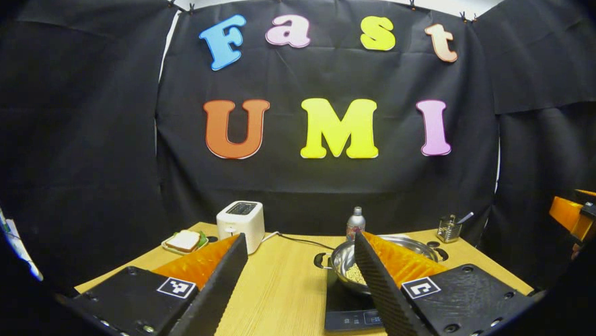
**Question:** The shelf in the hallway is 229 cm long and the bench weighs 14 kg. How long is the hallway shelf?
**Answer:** 229 cm

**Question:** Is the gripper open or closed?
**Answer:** It is open.

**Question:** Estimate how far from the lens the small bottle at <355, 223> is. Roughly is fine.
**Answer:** 65 centimetres

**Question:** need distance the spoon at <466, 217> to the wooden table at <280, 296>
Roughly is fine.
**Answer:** 66 centimetres

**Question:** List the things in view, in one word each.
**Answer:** Toaster, pot, cooktop, bottle, sandwich, table, letters, curtain, gripper, cable

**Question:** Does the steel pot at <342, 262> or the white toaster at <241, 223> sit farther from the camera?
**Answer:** the white toaster

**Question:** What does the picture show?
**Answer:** A gripper with orange fingers reaches over a wooden table holding a white toaster, a metal pot on a cooktop, a bottle and a sandwich, in front of a black curtain with colorful letters.

